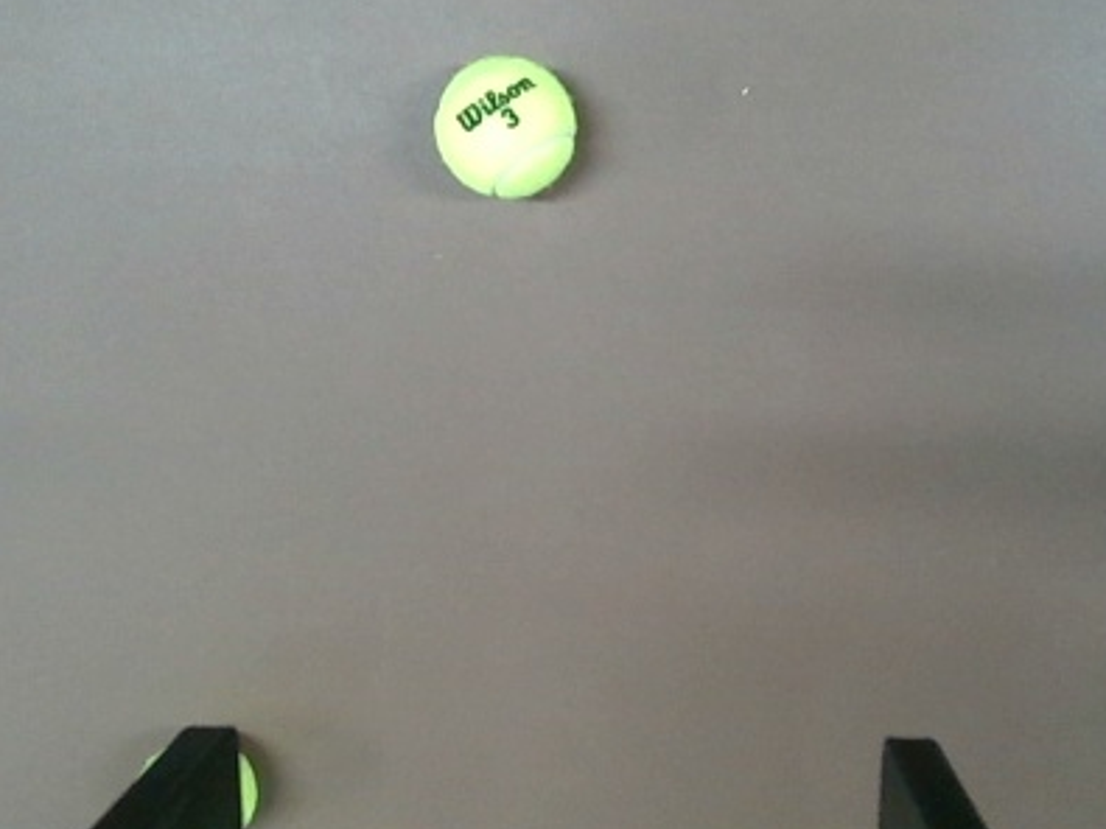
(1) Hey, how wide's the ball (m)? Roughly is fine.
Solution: 0.07 m
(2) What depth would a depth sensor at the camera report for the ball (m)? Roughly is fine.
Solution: 0.51 m
